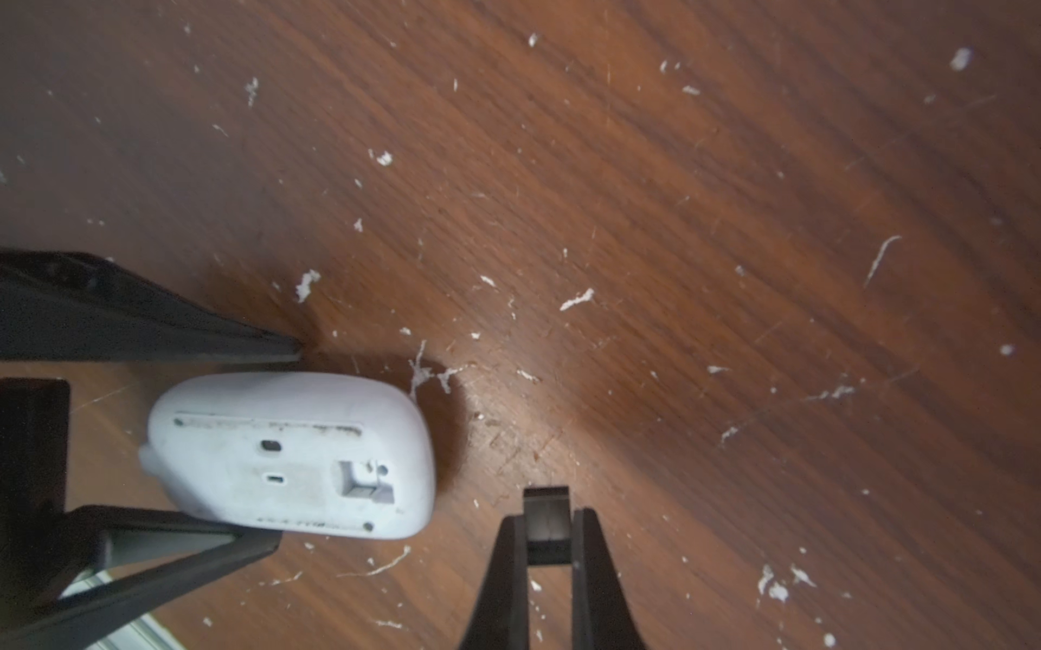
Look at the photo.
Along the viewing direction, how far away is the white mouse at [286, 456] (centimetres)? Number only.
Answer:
12.6
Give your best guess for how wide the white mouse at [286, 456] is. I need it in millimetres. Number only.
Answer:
55
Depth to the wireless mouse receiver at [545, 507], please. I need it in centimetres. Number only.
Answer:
8.6
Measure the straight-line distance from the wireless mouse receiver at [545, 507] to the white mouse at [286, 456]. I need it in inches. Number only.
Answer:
3.8
